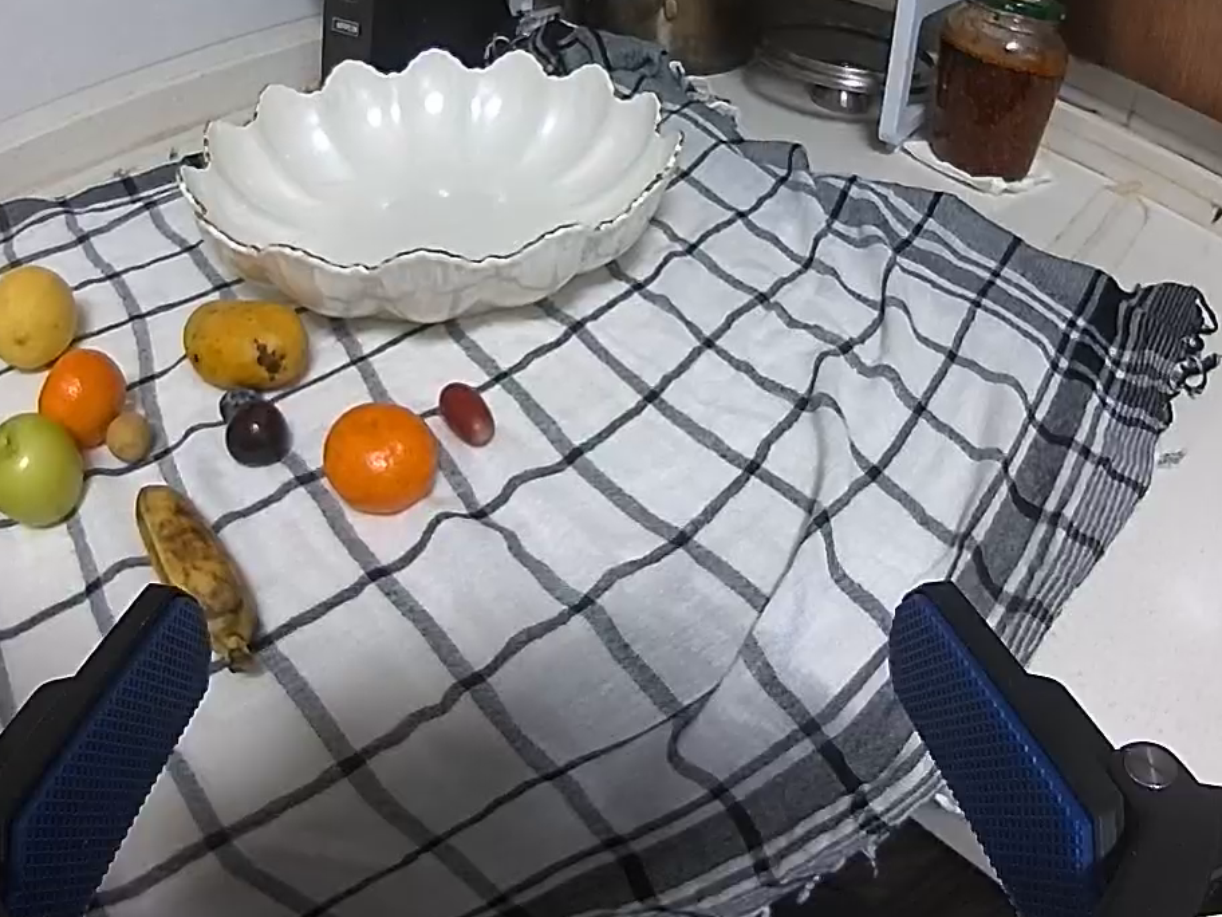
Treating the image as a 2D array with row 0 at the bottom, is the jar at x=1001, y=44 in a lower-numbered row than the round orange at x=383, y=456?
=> No.
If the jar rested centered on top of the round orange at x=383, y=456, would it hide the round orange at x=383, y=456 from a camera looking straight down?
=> Yes.
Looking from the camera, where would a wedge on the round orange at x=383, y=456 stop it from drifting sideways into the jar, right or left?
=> Right.
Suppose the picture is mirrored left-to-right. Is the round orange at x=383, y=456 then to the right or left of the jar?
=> Right.
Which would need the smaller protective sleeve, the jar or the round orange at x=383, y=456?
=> The round orange.
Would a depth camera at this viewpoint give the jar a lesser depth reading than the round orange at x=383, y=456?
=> No.
